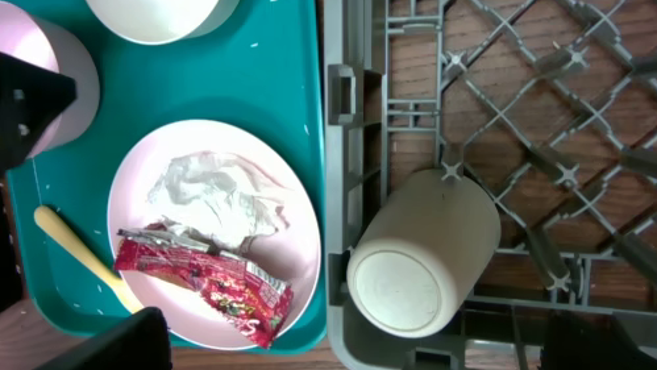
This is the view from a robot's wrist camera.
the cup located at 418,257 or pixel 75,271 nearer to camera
cup located at 418,257
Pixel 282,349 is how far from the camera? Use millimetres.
346
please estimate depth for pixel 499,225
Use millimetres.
259
